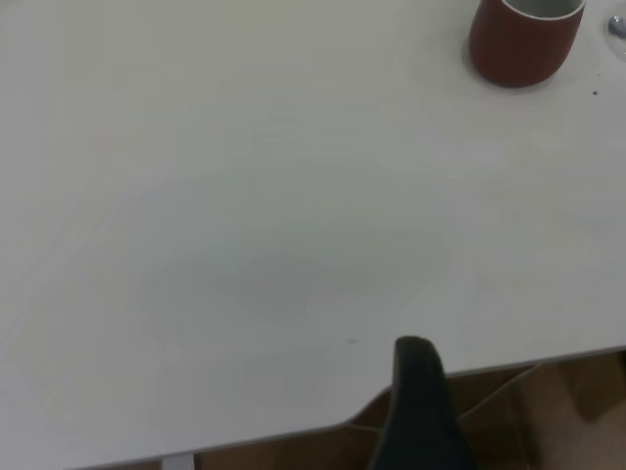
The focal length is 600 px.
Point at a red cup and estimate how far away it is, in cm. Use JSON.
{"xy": [523, 44], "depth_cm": 51.5}
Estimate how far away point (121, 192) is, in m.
0.514
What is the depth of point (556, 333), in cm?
47.0
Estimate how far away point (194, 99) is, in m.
0.557
